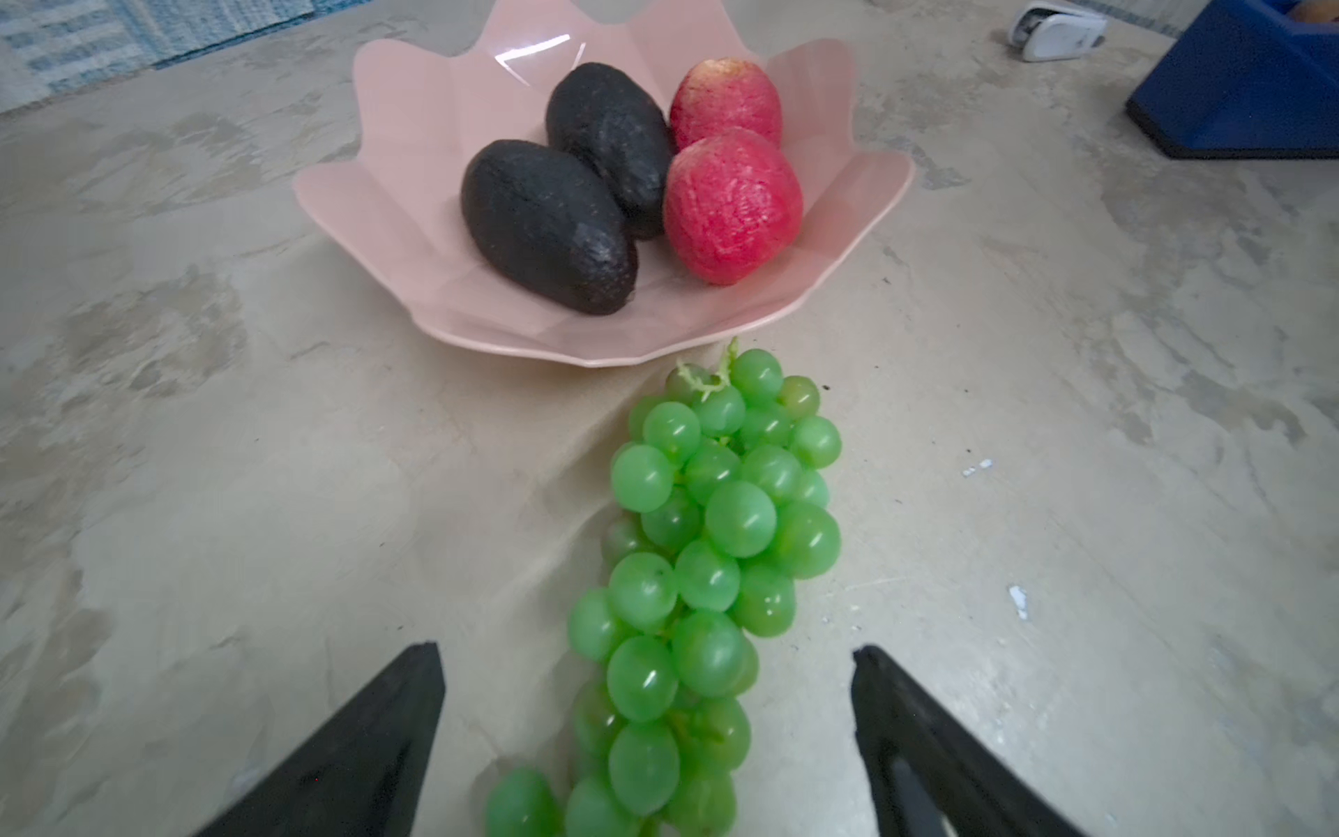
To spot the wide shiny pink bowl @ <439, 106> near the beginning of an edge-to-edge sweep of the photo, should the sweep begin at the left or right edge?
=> Left.
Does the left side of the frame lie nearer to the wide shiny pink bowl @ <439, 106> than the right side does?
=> Yes.
